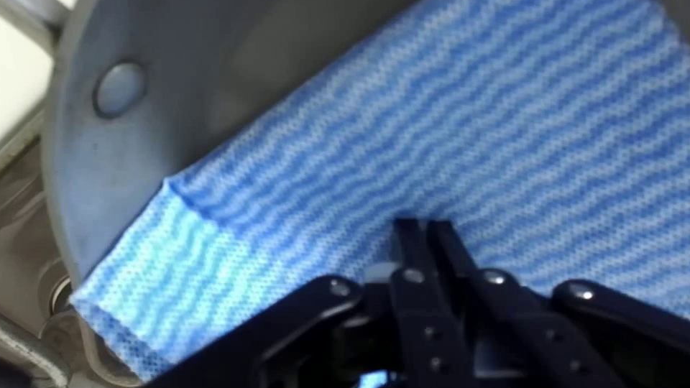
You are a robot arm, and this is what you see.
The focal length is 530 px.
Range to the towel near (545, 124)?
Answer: 15.6 cm
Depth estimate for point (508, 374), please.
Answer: 9.9 cm
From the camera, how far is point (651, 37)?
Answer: 14.6 cm
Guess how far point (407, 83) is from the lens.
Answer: 15.3 cm
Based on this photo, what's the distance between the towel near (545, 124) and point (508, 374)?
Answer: 8.3 cm
